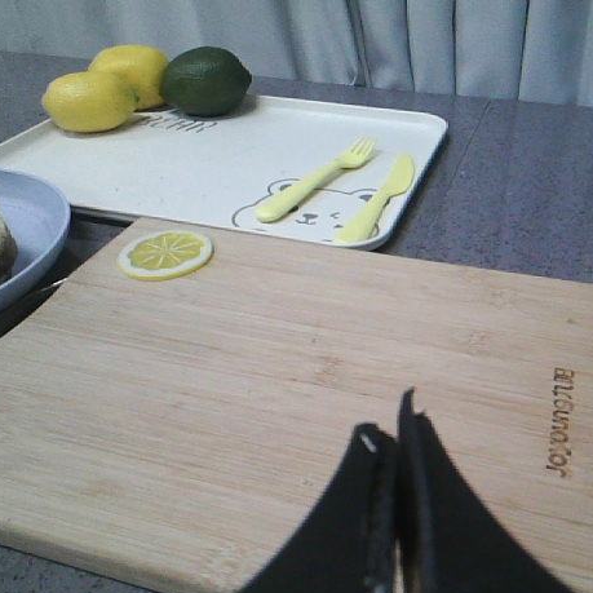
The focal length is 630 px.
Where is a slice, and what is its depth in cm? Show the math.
Position in the image: (167, 255)
Edges: (118, 263), (212, 247)
Apparent size = √((212 - 118)² + (263 - 247)²) = 95 px
Real size ≈ 5.8 cm
Depth = focal length · real size / apparent size = 630 · 5.8 / 95 = 38.5 cm
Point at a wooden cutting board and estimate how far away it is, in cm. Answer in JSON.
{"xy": [163, 425], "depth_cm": 29.9}
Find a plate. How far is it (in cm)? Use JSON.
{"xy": [34, 209], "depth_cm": 47.3}
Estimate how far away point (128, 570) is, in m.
0.246
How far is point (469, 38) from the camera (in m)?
0.693
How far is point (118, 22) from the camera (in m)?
0.803
